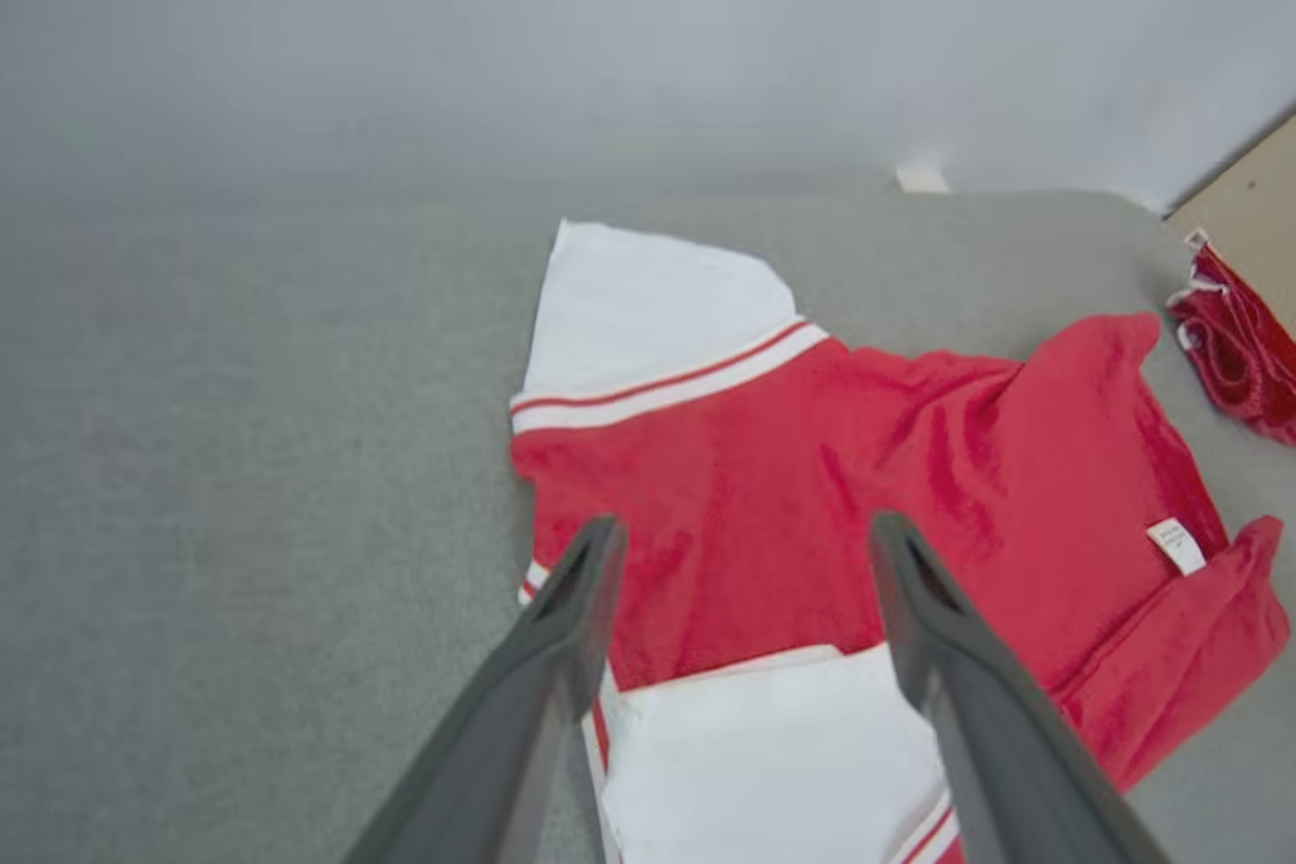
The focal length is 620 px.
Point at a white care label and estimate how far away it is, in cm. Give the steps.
Location: (1169, 533)
Endpoints: (1158, 523), (1199, 569)
Apparent span = sqrt((1199 - 1158)**2 + (569 - 523)**2) = 62 px
True span ~ 3.2 cm
Distance from the camera = focal length * true span / apparent span = 620 * 3.2 / 62 = 32.0 cm
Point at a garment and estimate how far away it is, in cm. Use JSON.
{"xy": [727, 430], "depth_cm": 26.6}
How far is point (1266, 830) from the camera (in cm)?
29.4
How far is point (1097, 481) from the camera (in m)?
0.334
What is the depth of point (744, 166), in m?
0.667
